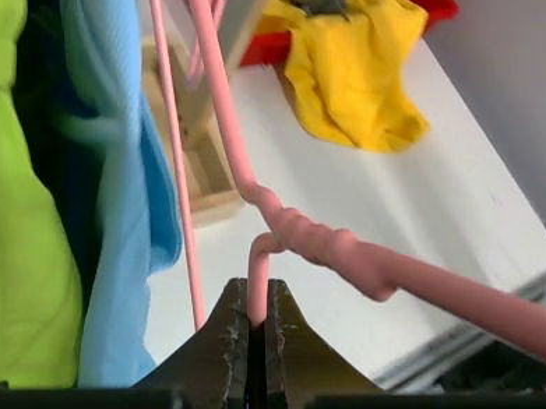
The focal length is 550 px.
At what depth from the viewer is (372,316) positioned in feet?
2.22

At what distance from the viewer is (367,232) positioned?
2.399ft

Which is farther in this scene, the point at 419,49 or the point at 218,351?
the point at 419,49

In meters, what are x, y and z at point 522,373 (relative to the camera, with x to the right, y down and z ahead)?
(0.298, 0.202, 0.646)

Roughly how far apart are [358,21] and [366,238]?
1.006ft

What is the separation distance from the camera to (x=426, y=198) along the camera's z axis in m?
0.80

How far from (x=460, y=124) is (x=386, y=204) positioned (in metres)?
0.24

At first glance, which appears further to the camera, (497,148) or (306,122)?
(497,148)

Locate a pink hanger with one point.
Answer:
[472, 300]

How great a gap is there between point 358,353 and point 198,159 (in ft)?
0.99

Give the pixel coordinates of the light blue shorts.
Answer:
(116, 126)

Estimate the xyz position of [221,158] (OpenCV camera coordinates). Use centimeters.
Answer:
(-6.0, -5.3, 62.8)

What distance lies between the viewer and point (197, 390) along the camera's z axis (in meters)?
0.07

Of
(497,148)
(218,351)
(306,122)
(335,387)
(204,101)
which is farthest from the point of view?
(497,148)

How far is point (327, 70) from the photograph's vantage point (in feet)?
2.45

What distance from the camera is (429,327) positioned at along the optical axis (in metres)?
0.70

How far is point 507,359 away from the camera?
67.1 centimetres

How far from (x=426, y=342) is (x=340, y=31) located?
16.97 inches

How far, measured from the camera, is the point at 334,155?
767mm
